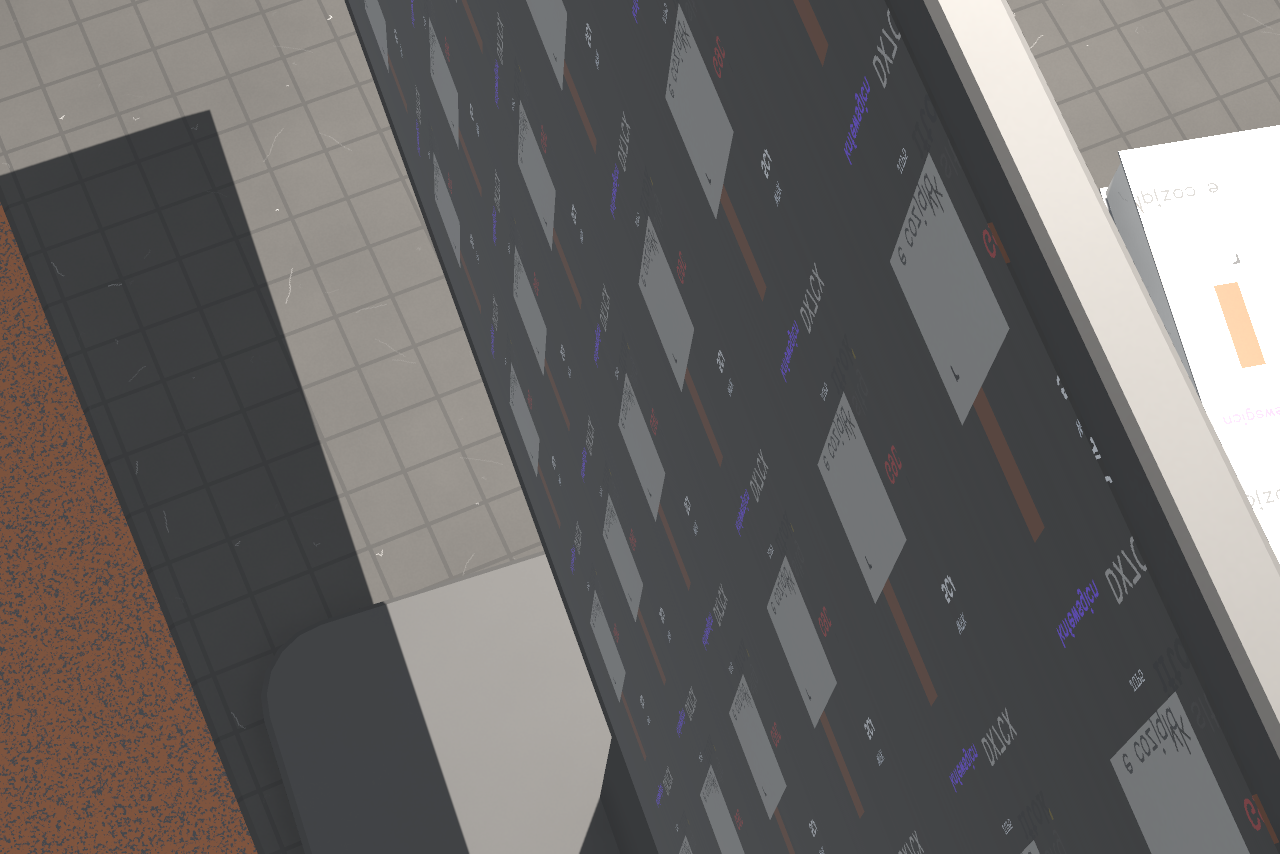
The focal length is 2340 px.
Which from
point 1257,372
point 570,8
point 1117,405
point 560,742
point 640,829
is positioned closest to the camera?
point 1117,405

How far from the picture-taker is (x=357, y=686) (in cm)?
73.1

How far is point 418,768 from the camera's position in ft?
2.370

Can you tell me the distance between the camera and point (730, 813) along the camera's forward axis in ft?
1.514

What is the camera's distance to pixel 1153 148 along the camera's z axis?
80.7cm

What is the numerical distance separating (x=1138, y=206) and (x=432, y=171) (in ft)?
0.981

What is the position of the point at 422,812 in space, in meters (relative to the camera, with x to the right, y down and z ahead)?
(-0.067, 0.118, 0.717)

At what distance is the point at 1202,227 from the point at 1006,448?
57.5cm

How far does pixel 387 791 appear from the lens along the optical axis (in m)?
0.719

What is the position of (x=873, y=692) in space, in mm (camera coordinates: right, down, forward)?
(33, 37, 328)

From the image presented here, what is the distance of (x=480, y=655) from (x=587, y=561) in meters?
0.204

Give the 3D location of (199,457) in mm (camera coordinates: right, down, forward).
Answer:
(-145, 10, 769)

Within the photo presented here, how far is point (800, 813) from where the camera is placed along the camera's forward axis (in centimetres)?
39.8

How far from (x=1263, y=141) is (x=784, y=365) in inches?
21.02

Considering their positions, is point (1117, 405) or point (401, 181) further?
point (401, 181)

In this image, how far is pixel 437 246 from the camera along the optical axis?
635 millimetres

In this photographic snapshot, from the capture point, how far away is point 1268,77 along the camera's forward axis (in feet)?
2.800

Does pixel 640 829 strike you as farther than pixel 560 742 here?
No

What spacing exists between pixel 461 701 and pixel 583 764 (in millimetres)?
43

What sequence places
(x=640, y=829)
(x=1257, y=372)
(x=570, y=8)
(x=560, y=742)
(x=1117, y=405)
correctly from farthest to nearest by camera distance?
(x=1257, y=372) → (x=560, y=742) → (x=640, y=829) → (x=570, y=8) → (x=1117, y=405)

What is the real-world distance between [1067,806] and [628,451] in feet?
0.659

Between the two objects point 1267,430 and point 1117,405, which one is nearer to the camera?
point 1117,405

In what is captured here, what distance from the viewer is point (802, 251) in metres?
0.297
